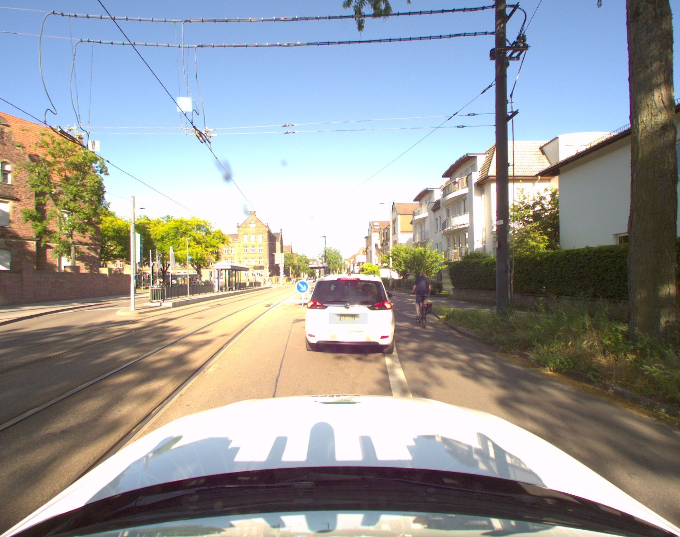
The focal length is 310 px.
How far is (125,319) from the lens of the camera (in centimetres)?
1233

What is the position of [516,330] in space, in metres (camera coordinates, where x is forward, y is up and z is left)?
(6.69, -1.29, -3.72)

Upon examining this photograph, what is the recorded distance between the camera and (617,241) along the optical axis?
677 inches

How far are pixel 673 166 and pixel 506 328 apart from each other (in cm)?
410

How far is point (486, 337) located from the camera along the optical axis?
735 centimetres

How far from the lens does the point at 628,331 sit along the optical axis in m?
4.85

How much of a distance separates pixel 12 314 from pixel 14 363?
1171cm

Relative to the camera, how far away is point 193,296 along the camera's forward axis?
77.9 ft

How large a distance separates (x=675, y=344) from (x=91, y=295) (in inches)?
1352

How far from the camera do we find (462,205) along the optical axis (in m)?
27.2

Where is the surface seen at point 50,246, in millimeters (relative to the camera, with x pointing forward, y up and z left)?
(33507, 2403, 31905)

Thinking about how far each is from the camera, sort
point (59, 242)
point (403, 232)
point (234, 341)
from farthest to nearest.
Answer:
point (403, 232), point (59, 242), point (234, 341)

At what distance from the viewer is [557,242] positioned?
16988mm

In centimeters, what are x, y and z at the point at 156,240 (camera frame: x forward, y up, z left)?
(5282, 475, 3159)

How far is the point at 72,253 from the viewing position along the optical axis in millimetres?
31184

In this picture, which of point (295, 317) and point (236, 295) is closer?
point (295, 317)

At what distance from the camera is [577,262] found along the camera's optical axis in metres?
10.0

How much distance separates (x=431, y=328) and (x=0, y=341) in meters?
12.0

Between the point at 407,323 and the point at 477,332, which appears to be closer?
the point at 477,332

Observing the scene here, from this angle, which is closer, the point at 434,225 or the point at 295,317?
the point at 295,317

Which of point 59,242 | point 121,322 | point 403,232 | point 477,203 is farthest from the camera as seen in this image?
point 403,232

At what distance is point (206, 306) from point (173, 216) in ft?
157

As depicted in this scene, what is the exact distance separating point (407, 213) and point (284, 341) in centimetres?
4559
